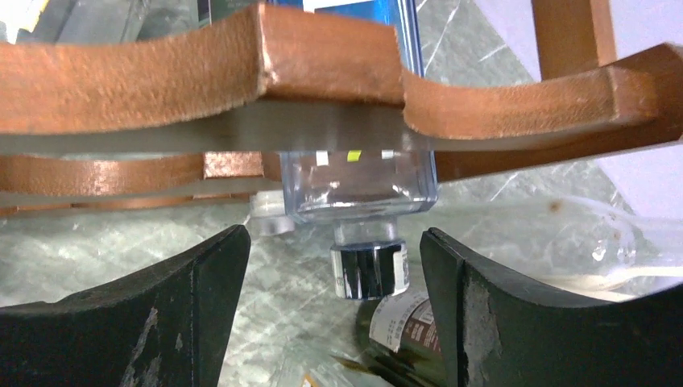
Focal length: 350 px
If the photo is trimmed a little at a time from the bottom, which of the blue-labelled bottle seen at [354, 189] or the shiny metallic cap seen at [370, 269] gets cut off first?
the shiny metallic cap
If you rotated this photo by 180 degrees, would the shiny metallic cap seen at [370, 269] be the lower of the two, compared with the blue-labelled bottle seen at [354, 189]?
no
